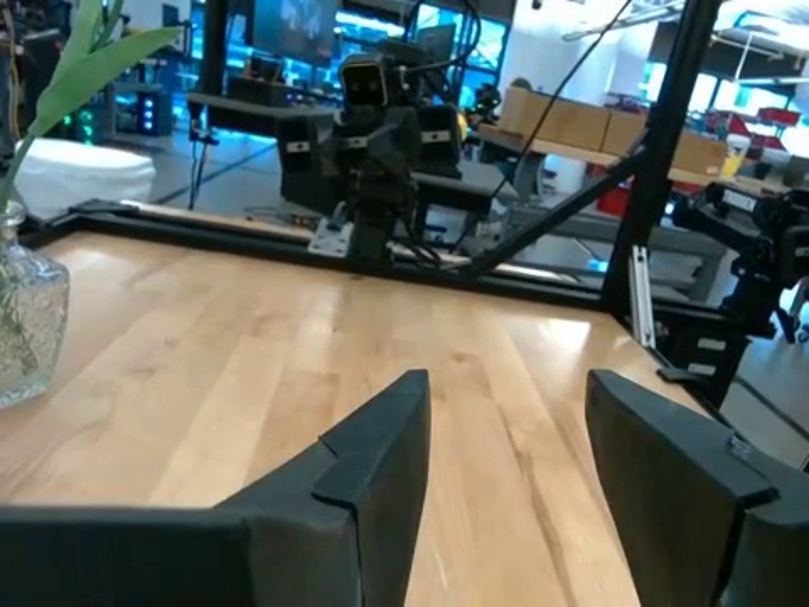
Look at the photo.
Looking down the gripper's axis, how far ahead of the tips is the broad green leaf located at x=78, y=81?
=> About 24.7 centimeters.
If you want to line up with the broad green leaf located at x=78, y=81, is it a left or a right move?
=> Left.
